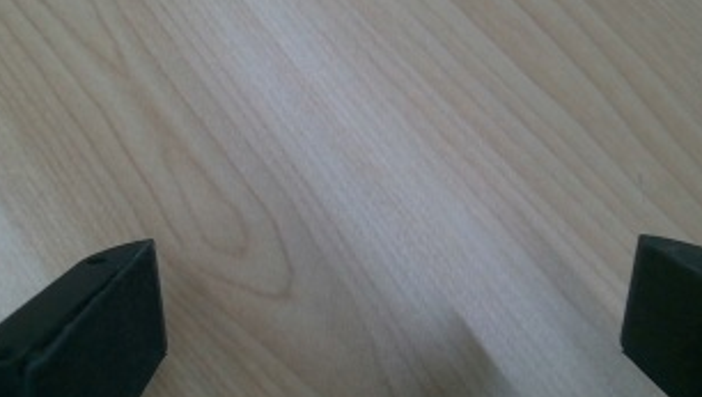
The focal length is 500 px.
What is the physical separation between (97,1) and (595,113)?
0.143m

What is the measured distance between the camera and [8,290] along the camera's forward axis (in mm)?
97

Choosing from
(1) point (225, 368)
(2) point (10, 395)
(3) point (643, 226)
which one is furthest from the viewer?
(3) point (643, 226)

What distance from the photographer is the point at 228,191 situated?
4.54 inches

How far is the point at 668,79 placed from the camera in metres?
0.169

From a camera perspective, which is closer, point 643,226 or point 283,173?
point 283,173

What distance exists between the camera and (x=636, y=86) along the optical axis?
16.4cm

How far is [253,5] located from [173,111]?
3.9 cm

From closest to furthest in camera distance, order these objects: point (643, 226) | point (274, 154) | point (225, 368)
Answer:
point (225, 368) < point (274, 154) < point (643, 226)

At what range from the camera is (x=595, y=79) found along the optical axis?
6.30 inches

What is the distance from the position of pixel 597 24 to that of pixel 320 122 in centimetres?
10.7

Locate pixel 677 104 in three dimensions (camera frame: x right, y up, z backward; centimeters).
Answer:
(10.8, 3.1, -16.6)

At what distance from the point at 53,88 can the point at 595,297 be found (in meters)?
0.143

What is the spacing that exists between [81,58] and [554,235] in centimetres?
12.7

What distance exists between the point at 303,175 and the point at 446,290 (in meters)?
0.044

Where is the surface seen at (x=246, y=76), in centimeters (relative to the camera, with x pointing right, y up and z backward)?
(-2.7, 3.1, -12.8)

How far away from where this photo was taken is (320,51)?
0.137m

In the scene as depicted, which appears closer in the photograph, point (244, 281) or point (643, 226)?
point (244, 281)

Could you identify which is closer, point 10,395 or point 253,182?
point 10,395

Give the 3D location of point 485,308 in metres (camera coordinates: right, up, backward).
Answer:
(0.033, -0.027, -0.121)

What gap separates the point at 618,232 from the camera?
5.50 inches

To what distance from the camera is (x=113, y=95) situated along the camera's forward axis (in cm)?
11.7

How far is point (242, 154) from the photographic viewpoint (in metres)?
0.120
